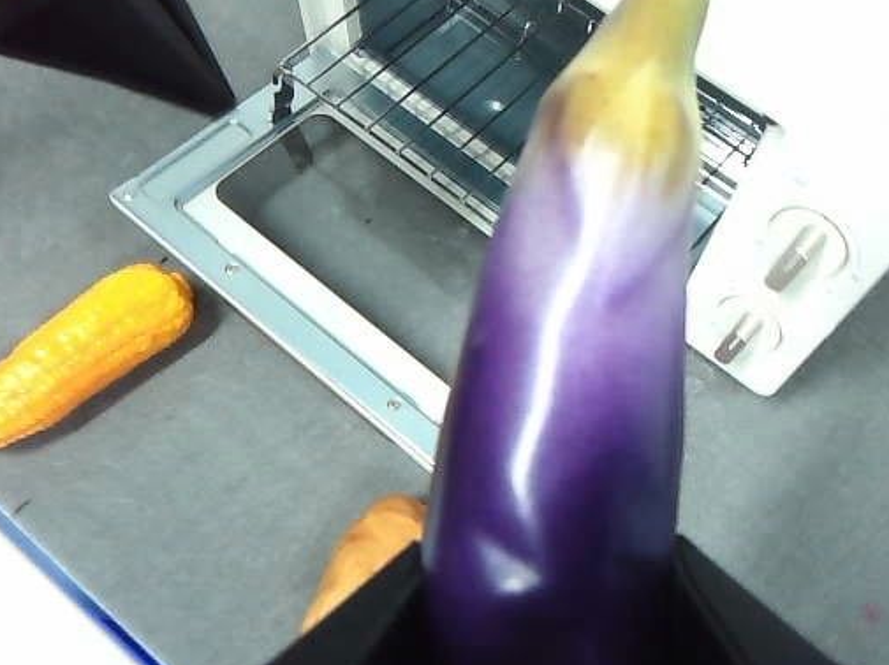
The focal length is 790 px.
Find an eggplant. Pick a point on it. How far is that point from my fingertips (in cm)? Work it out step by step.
Where the fingertips would meet: pixel (548, 566), depth ≈ 12.3 cm
Eggplant: pixel (557, 465), depth ≈ 9.2 cm
Forward = object depth − fingertip depth = 9.2 − 12.3 = -3.1 cm
Right of the fingertips ≈ 0.1 cm
Down from the fingertips ≈ -1.9 cm
Straight-line distance = √(forward² + right² + down²) = √((-3.1)² + 0.1² + (-1.9)²) = 3.6 cm
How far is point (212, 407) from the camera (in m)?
0.44
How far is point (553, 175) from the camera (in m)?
0.10
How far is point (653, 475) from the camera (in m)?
0.10
